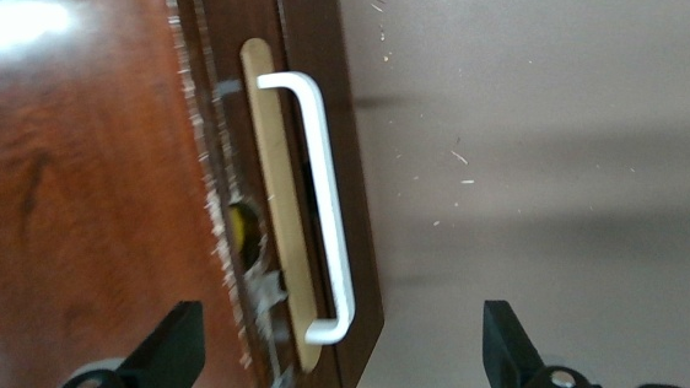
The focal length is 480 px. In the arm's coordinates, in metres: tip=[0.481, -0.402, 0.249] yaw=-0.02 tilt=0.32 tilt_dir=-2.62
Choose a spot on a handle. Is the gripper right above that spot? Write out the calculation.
Handle: at (325, 332)
Spot straight below the gripper: (446, 137)
Offset right in the image ≈ -0.046 m
Offset up in the image ≈ -0.079 m
Image right, in the arm's axes = (cos(yaw), sin(yaw)) = (cos(-0.02), sin(-0.02)) = (1.000, -0.020)
Image up, in the arm's axes = (-sin(yaw), cos(yaw)) = (0.020, 1.000)
Move = offset right × image right + offset up × image up = -0.046 × (1.000, -0.020) + (-0.079) × (0.020, 1.000) = (-0.048, -0.078) m
New position = tip + move = (0.481, -0.402) + (-0.048, -0.078) = (0.433, -0.480) m
Distance to move = √((-0.048)² + (-0.078)²) = 0.092 m
Lined up (within 0.02 m)? 0.092 ≥ 0.02, so no
